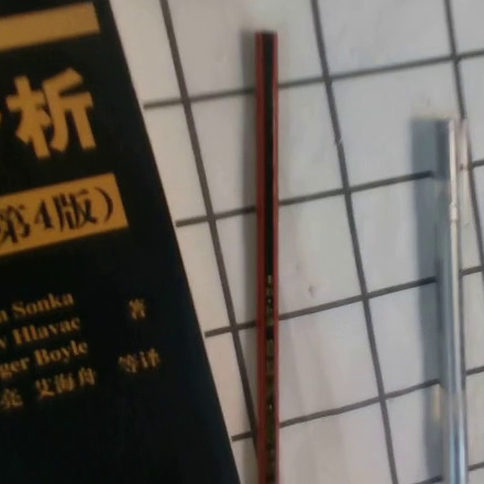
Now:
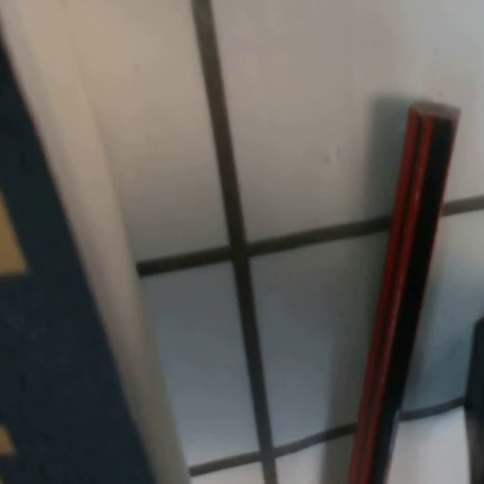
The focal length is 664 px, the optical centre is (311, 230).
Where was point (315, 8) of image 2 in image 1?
out of view
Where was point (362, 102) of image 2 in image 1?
[231, 38]
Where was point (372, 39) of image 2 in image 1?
[231, 11]
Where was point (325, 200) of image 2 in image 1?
[219, 83]
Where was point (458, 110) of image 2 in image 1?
[275, 43]
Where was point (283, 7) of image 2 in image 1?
out of view
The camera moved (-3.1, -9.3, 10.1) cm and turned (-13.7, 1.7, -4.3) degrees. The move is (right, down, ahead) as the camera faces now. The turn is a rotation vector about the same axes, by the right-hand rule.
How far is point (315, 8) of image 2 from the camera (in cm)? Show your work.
Match in image 1: out of view, so can't triangulate
Estimated depth ≈ 8.0 cm
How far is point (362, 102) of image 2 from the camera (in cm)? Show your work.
Match in image 1: (231, 38)
Lens distortion: small
Corrected for the turn = (231, 38) rotated by (13.7, -1.7, 4.3) degrees = (224, -159)
Parallax in y = -159 − 102 = -261 px
Pixels from centre = -159 − 230 = -389 px
Depth = (focal length × move down − pixels from centre × move ahead) ÷ parallax = (664 × (-9.3) − (-389) × 10.1) ÷ (-261) = (-6175.2 − (-3928.9)) ÷ (-261) = -2246.3 ÷ (-261) = 8.6 cm
